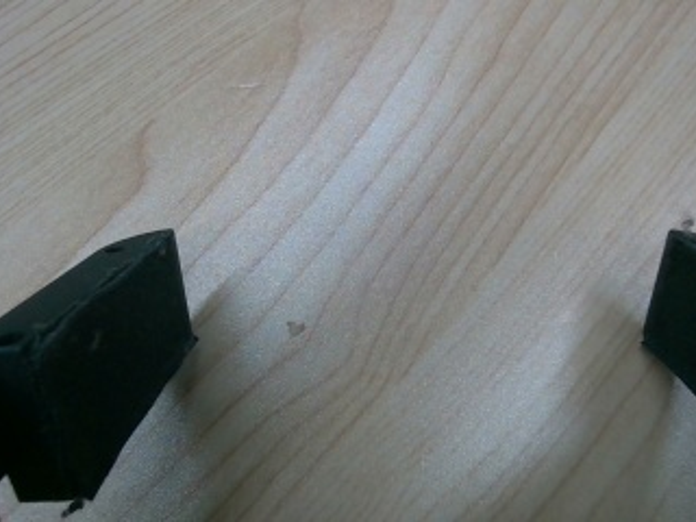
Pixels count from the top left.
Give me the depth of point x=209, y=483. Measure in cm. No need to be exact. about 9 cm
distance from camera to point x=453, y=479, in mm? about 86 mm
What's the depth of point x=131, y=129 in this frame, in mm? about 121 mm
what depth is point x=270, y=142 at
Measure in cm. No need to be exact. about 12 cm
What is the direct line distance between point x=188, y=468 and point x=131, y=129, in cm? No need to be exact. about 8 cm
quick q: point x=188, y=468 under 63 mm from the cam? nope
